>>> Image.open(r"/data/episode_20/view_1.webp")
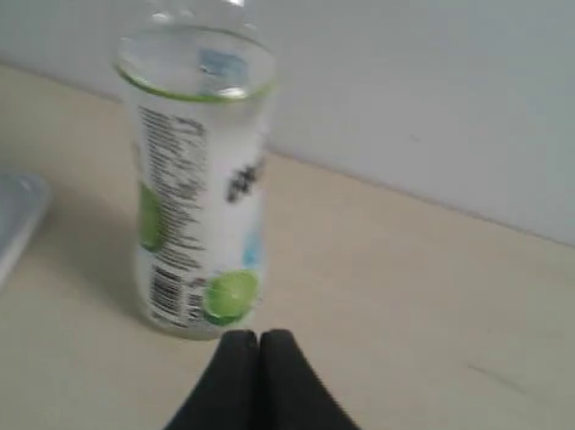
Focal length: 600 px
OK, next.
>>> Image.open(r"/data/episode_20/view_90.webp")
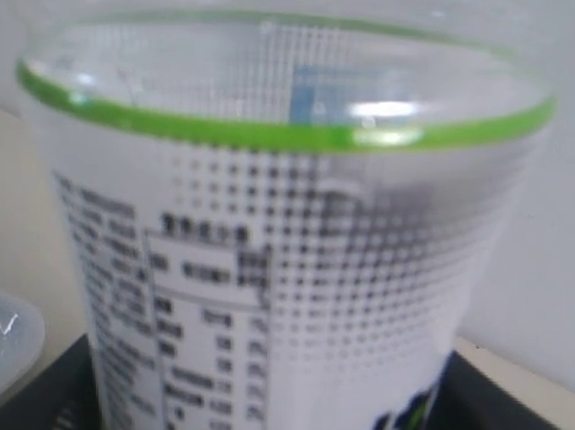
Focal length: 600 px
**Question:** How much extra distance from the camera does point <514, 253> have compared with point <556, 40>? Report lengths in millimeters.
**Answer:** Approx. 39 millimeters

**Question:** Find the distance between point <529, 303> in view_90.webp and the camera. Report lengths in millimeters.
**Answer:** Approx. 270 millimeters

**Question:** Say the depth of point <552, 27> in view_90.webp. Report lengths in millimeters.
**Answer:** Approx. 227 millimeters

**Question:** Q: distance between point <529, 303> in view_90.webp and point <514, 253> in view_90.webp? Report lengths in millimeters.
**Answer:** Approx. 23 millimeters

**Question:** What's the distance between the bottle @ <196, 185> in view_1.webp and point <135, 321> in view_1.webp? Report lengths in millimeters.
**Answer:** Approx. 108 millimeters

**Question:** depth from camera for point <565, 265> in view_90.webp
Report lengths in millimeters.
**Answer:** Approx. 254 millimeters

